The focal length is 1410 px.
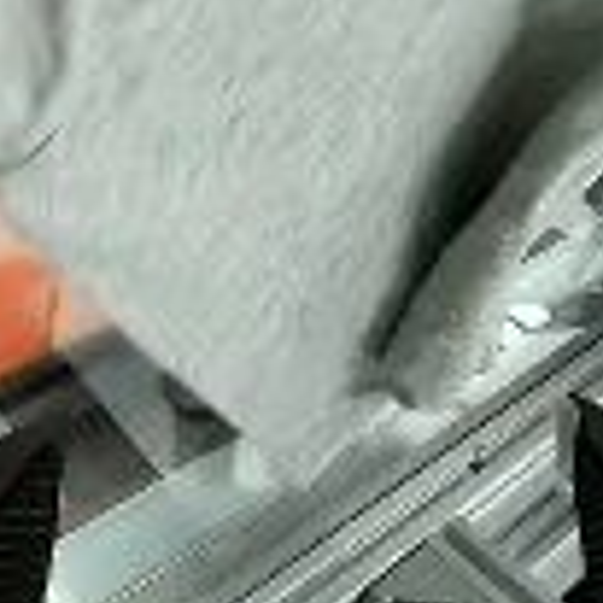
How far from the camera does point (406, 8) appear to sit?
25.8 centimetres

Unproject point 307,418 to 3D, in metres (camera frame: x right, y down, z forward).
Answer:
(0.001, 0.028, 0.337)

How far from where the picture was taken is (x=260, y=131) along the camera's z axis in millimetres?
246

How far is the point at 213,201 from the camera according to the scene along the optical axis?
0.814ft

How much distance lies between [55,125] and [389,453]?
274mm

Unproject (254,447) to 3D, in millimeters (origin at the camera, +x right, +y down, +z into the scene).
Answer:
(-11, 35, 336)

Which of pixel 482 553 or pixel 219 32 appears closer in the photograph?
pixel 219 32

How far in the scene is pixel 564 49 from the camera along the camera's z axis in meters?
0.302

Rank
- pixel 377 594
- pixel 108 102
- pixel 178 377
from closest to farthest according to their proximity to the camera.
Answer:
pixel 108 102, pixel 178 377, pixel 377 594

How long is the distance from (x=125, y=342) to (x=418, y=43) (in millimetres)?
80

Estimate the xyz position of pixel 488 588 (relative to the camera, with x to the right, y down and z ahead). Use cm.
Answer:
(5.8, 8.9, 44.2)

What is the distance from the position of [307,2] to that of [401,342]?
0.115 m

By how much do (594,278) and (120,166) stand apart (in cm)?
29.4

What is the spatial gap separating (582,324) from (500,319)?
21.9cm

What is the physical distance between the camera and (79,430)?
27.7 cm

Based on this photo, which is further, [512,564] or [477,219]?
[512,564]

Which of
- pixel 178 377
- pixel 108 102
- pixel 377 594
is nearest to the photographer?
pixel 108 102

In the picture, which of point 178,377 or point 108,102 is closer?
point 108,102

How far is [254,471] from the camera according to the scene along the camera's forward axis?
35.6cm

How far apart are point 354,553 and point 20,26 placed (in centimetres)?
29.0

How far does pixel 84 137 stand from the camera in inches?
8.10

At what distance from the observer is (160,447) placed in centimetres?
30.8

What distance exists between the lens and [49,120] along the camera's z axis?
0.640ft
